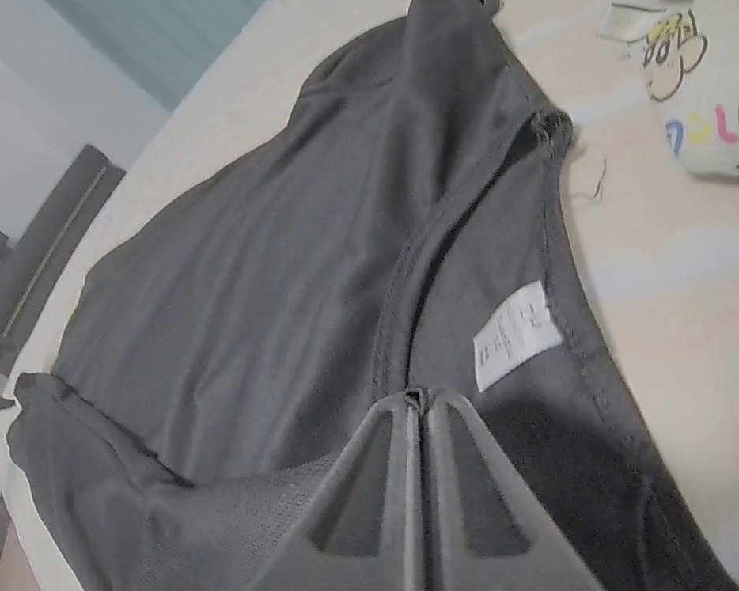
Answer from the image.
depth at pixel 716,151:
8 cm
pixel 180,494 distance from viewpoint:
18 cm
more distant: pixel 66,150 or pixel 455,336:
Pixel 66,150
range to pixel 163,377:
25 cm
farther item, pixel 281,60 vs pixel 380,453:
Pixel 281,60
